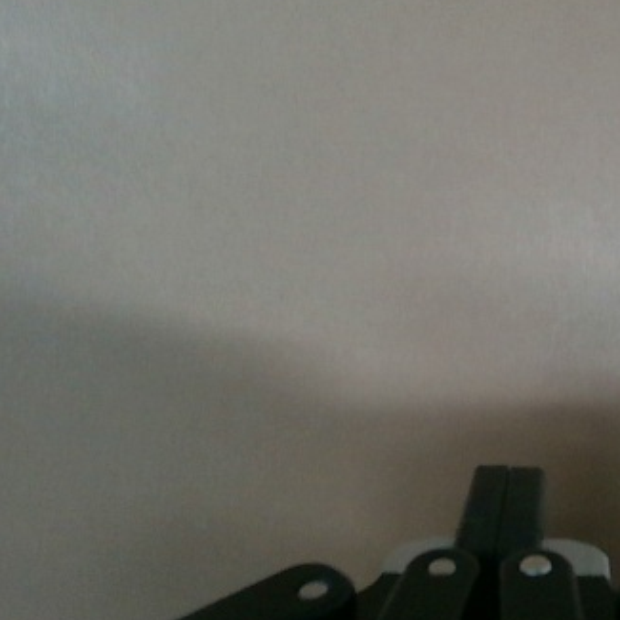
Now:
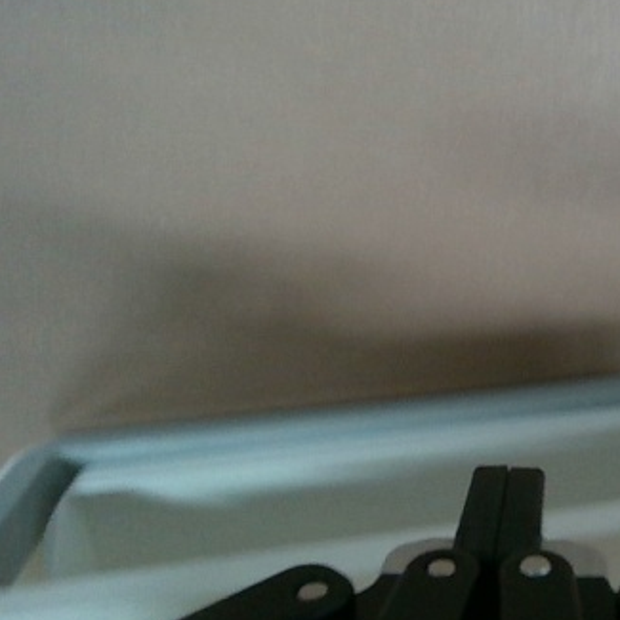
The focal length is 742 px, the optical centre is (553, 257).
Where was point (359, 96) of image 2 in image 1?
hidden
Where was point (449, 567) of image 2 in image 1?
on the gripper
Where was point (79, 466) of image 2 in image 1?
out of view
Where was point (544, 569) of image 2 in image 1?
on the gripper
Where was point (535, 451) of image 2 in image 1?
out of view
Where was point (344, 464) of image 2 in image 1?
out of view
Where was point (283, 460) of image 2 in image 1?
out of view
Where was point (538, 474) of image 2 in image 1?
on the gripper
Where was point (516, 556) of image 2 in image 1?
on the gripper
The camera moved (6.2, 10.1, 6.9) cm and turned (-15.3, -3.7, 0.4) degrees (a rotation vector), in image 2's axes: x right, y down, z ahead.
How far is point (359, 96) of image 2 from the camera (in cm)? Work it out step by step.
Same point in image 1: hidden, so can't triangulate
Estimated depth: about 24.2 cm
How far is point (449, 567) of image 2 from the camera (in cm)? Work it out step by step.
Same point in image 1: it moves with the camera, so can't triangulate
Estimated depth: about 11.9 cm
